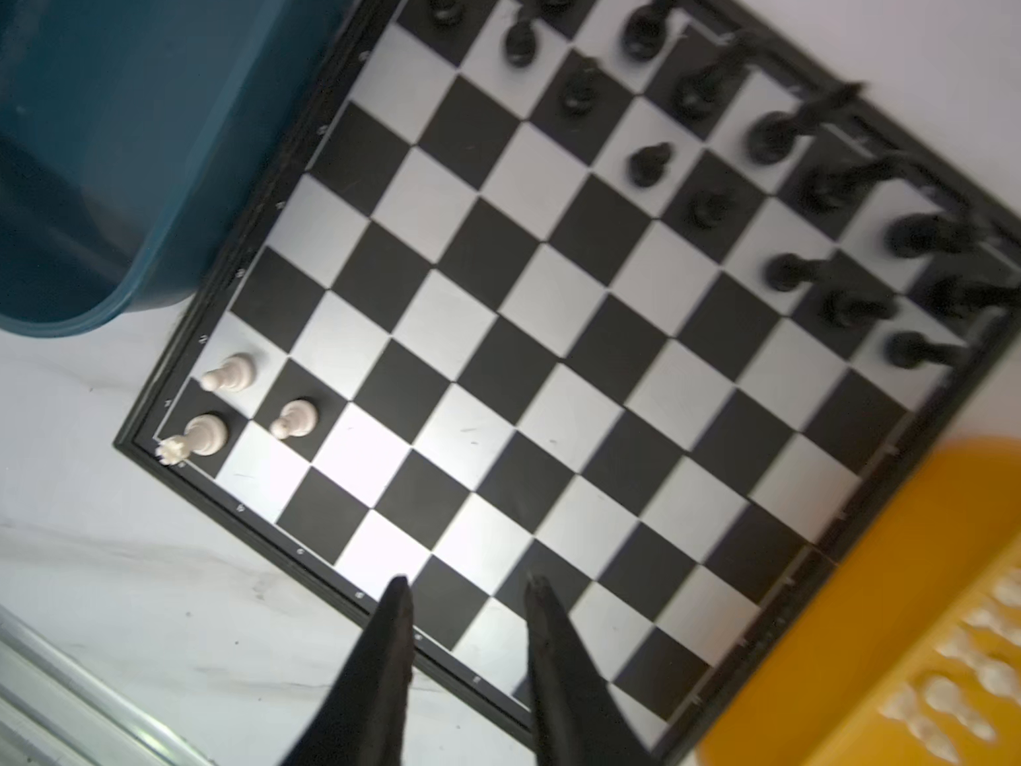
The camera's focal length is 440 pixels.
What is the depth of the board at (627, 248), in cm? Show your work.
Real size: about 31.6 cm
Edge pixels: (353, 616), (783, 41)
Apparent size = sqrt((783 - 353)^2 + (616 - 41)^2) = 718 px
Distance = focal length * real size / apparent size = 440 * 31.6 / 718 = 19.4 cm
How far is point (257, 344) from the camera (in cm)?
21.2
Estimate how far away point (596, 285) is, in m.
0.202
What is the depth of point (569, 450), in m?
0.209
